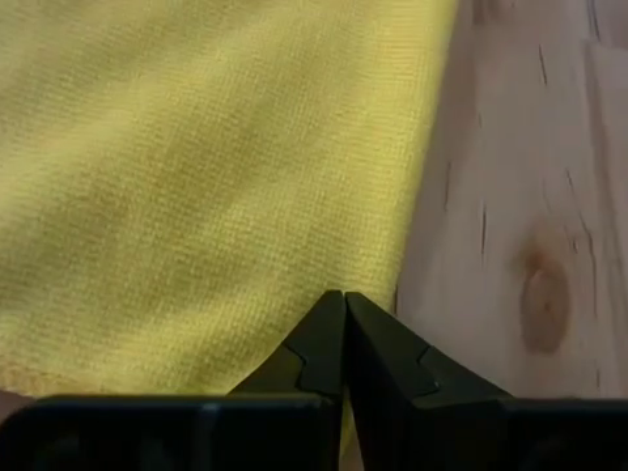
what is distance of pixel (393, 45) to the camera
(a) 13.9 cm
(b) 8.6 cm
a
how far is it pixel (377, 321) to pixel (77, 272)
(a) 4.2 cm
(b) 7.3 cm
b
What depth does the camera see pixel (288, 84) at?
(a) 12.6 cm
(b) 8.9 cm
a
